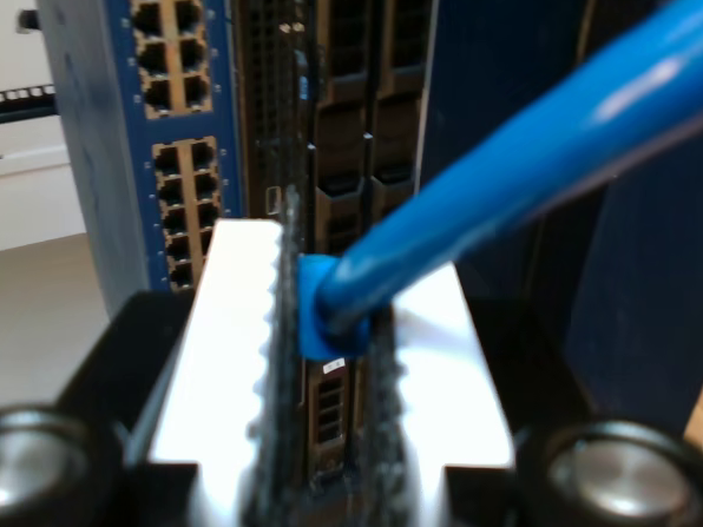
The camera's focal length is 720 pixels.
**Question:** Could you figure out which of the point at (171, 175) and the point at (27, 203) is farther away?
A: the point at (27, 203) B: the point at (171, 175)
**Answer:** A

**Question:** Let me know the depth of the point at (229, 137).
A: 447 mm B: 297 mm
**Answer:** B

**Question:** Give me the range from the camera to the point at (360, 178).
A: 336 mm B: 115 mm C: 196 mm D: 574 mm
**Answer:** A

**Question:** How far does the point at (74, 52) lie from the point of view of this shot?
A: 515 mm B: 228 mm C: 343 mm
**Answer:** C

